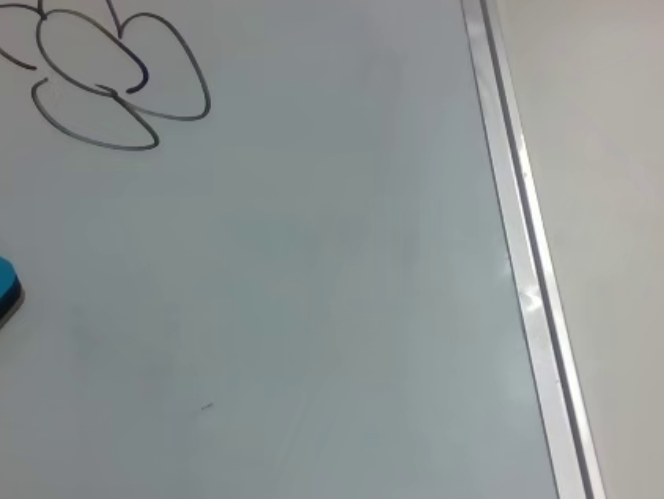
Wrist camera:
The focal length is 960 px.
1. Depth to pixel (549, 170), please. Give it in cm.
Around 51.5 centimetres
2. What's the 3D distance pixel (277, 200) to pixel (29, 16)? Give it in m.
Around 0.205 metres
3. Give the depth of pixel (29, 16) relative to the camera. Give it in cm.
Around 56.4 centimetres
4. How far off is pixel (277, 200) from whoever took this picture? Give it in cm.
Around 48.6 centimetres
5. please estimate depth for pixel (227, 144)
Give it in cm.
Around 50.9 centimetres
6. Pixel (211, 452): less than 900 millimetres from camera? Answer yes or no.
Yes
